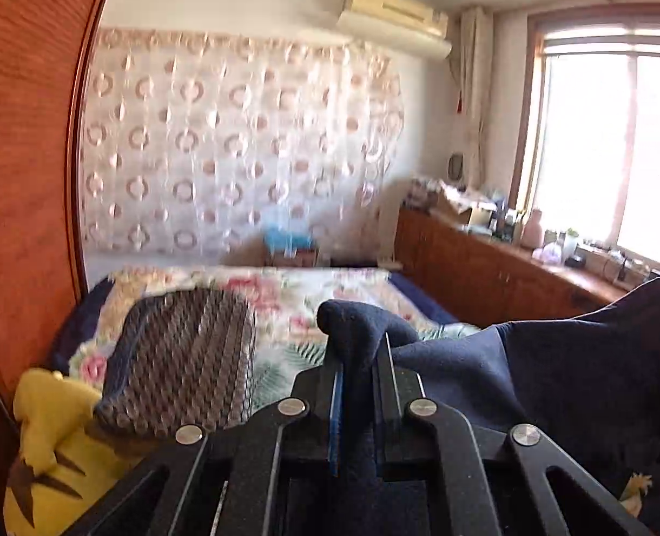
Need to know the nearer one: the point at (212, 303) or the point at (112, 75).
The point at (212, 303).
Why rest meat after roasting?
Resting lets the juices settle so the meat stays moist when it is cut.
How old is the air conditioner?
Can't tell from the photo.
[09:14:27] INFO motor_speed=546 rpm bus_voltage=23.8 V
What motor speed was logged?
546 rpm
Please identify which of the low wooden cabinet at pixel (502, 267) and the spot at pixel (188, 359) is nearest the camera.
The spot at pixel (188, 359).
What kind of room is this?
It is a bedroom with a bed by a window.
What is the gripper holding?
It is holding a piece of dark navy fabric.
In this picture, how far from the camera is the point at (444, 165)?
2.52 m.
